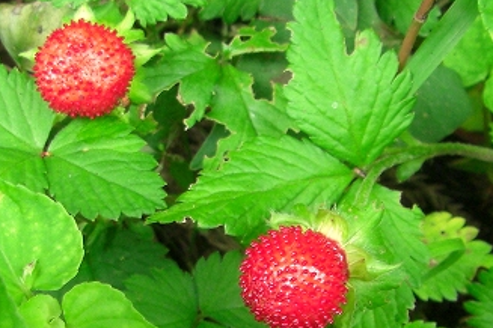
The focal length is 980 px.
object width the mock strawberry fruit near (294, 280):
1.3 cm.
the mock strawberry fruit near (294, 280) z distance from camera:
11.9 cm.
